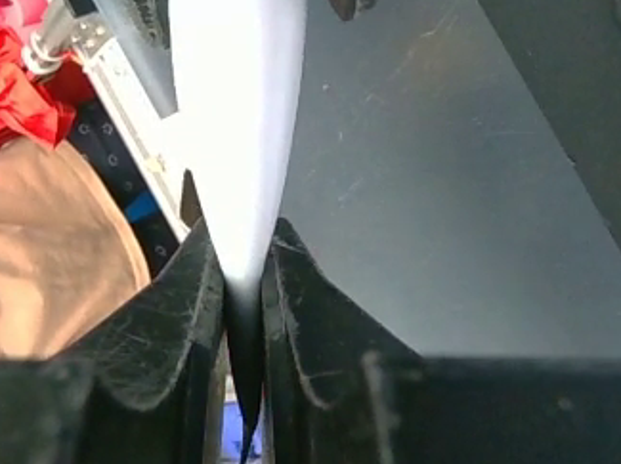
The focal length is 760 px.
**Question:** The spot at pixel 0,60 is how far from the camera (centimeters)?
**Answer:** approx. 83.1 centimeters

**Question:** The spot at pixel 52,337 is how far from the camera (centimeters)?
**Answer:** approx. 93.4 centimeters

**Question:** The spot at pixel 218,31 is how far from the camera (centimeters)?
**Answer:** approx. 9.8 centimeters

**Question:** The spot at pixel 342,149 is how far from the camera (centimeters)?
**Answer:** approx. 55.5 centimeters

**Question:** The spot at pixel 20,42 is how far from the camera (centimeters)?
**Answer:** approx. 81.8 centimeters

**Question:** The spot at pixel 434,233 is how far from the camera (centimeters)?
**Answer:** approx. 53.2 centimeters

